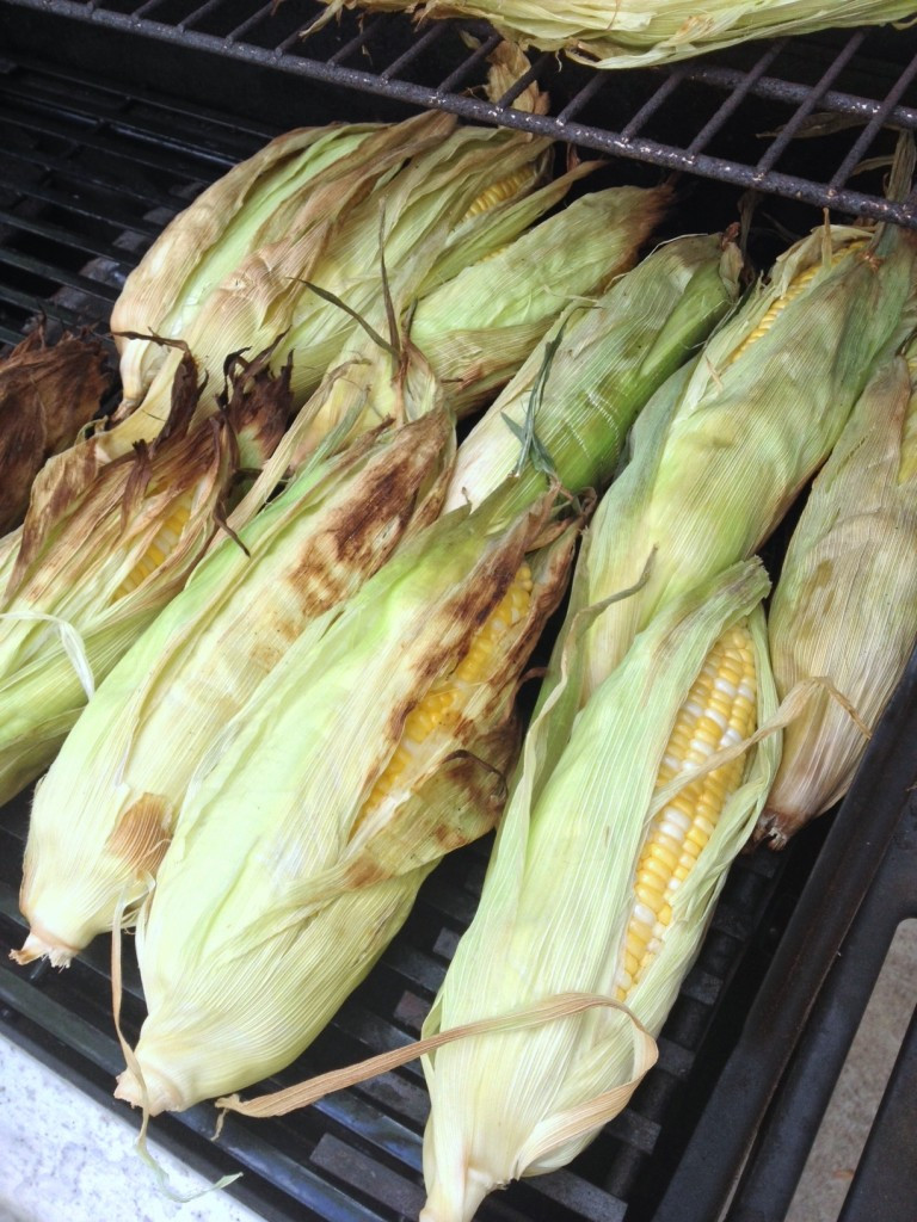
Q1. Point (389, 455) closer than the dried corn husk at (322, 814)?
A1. no

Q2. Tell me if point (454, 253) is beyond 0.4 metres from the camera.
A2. yes

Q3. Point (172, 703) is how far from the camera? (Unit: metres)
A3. 0.553 metres

